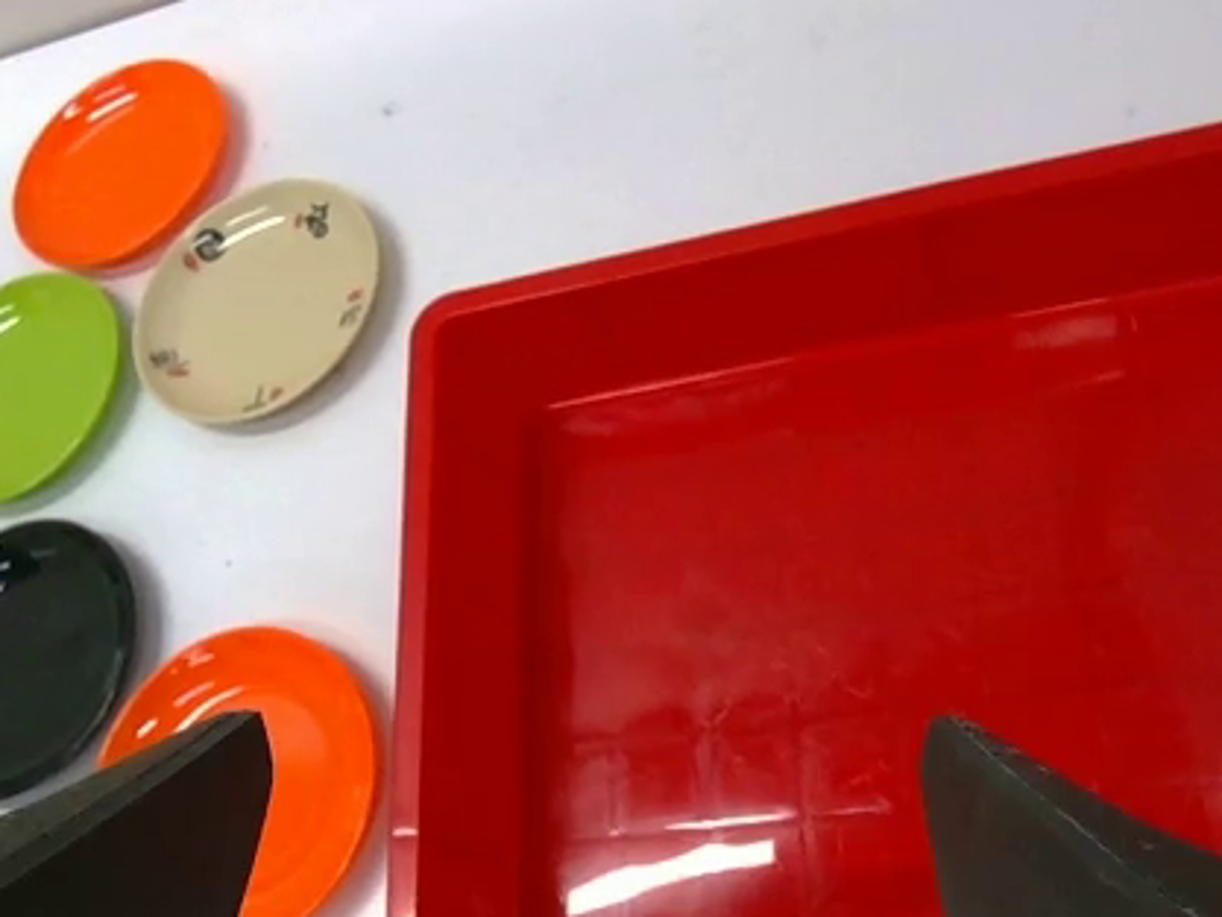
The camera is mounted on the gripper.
> For the glossy cream round shallow plate near (259, 297), the stationary target, which direction must the black plate near (16, 646) be moved horizontally in the image?
Right.
> For horizontal centring in the photo, must the orange plate near (121, 165) travel left or right?
Right.
> Using the glossy cream round shallow plate near (259, 297) as the origin, is the black plate near (16, 646) up or down along the image's vertical axis?
Down.
> Within the camera frame, is the orange plate near (121, 165) situated up or down from the black plate near (16, 646)?
Up.
> Is the width of the glossy cream round shallow plate near (259, 297) over 9 centimeters? Return a boolean.
True
